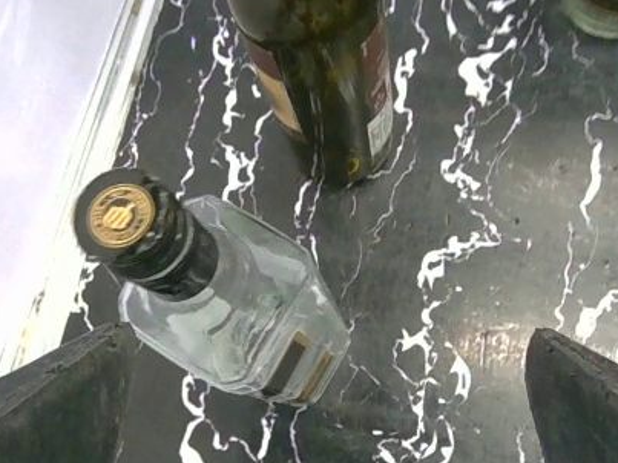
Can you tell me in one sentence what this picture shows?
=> A clear glass bottle with a black cap and a dark green bottle stand on a black surface with white marble-like veins, with dark gripper fingers at the lower edges.
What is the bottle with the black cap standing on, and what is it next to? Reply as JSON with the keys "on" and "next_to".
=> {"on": "black marble-patterned surface", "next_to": "dark green bottle"}
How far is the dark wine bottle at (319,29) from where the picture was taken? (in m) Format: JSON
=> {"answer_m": 0.308}
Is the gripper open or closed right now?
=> The gripper is open, with its two fingers wide apart.
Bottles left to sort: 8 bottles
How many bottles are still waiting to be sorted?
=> 8 bottles
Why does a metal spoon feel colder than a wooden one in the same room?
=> Metal conducts heat away from your hand faster than wood does.
